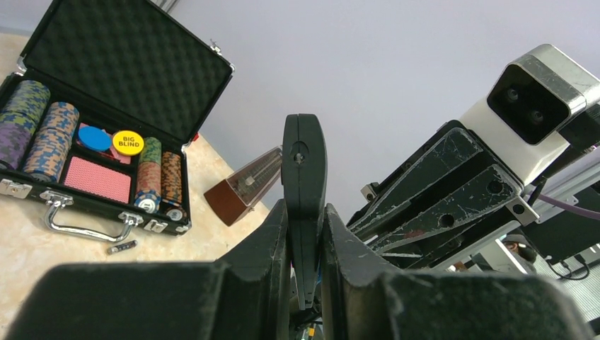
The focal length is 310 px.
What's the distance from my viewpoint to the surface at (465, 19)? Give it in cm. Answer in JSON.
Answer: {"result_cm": 70}
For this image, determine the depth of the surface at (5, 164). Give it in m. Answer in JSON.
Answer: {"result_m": 0.36}
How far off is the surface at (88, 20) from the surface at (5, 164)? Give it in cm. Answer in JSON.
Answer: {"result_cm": 27}
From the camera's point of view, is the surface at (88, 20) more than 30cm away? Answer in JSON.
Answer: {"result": true}
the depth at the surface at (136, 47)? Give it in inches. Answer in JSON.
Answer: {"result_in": 22}
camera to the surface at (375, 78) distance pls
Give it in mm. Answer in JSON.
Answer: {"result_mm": 768}
